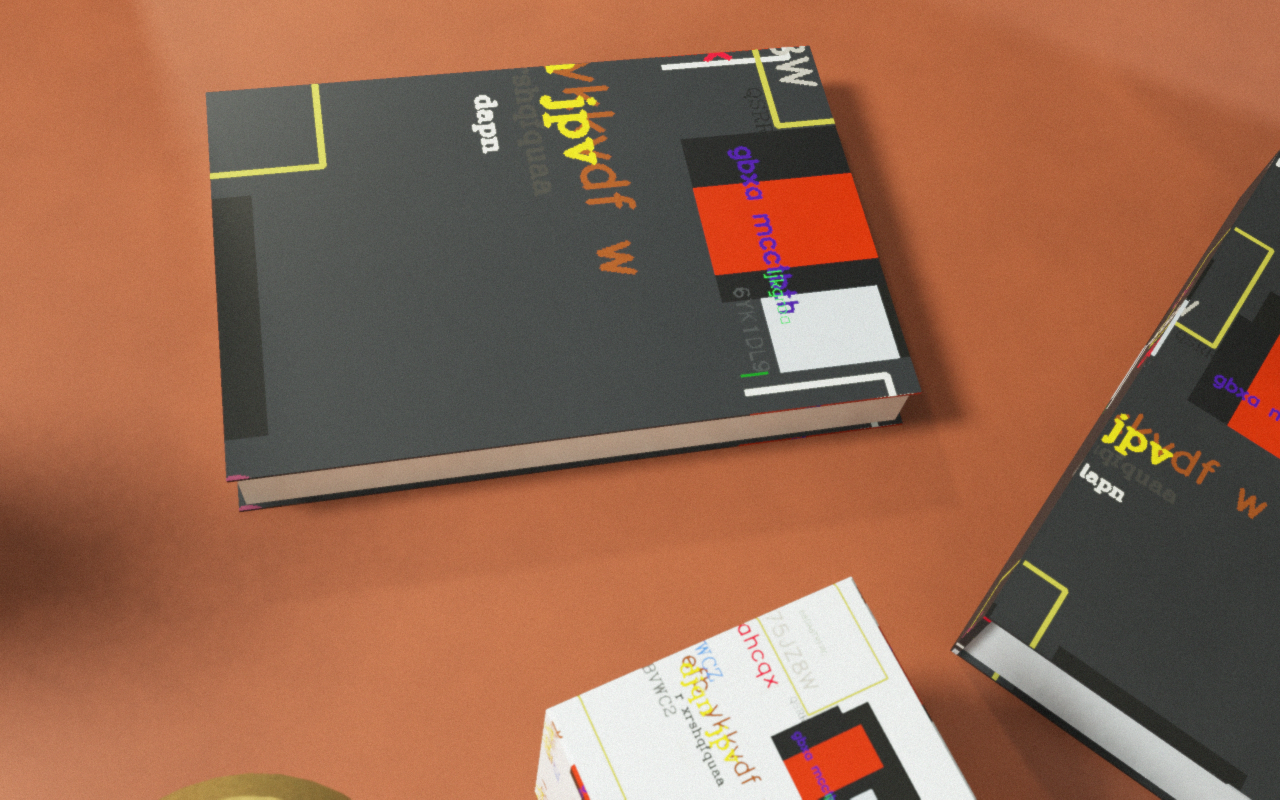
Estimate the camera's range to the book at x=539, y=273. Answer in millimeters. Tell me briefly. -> 363 mm or so.
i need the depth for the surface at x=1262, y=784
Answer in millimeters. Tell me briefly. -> Depth: 307 mm.
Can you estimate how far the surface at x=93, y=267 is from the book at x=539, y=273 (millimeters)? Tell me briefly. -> 127 mm
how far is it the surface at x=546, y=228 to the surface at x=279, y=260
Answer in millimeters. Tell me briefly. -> About 73 mm.
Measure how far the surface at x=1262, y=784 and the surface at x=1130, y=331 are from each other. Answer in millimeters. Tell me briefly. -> Looks like 143 mm.
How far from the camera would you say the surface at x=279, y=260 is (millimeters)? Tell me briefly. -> I'd estimate 357 mm.
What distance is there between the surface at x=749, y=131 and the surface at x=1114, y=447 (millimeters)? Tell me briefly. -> Just about 139 mm.
